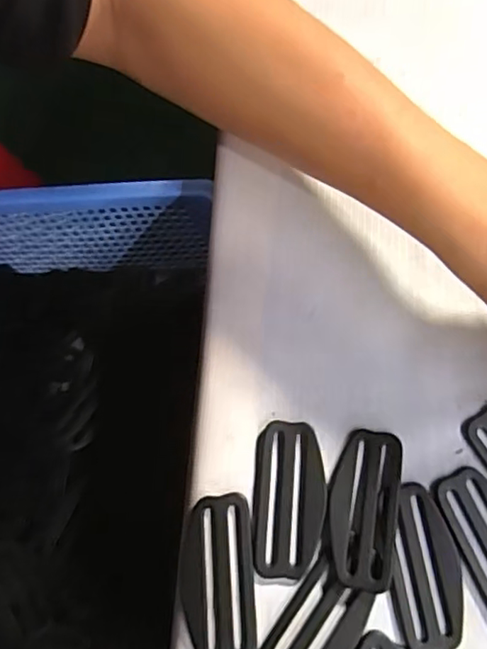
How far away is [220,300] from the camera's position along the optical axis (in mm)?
281

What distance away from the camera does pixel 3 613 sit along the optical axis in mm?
398

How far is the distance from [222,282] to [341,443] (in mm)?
93

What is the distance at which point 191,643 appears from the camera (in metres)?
0.255

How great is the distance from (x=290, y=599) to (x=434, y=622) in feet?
0.190

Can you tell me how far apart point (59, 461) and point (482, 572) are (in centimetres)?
27.1

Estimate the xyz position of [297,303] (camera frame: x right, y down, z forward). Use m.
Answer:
(0.027, -0.012, 0.278)

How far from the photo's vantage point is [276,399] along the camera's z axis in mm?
270

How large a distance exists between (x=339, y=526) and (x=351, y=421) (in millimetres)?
42

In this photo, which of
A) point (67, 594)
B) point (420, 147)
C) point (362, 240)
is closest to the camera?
point (420, 147)

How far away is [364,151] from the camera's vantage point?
20.8cm

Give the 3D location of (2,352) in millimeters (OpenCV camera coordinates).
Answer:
(-172, 14, 445)

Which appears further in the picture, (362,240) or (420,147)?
(362,240)

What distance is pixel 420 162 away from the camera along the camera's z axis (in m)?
0.202

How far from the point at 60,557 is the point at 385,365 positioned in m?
0.250

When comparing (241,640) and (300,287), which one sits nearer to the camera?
(241,640)

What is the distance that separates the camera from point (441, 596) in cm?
24.9

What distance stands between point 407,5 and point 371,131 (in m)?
0.199

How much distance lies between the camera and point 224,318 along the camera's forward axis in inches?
10.98

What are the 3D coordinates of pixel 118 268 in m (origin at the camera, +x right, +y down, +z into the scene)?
(-0.093, -0.047, 0.444)

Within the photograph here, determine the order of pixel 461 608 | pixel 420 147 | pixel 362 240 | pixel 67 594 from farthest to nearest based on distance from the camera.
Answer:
pixel 67 594 > pixel 362 240 > pixel 461 608 > pixel 420 147

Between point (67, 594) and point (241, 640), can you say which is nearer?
point (241, 640)

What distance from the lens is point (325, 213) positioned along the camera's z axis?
0.288 m
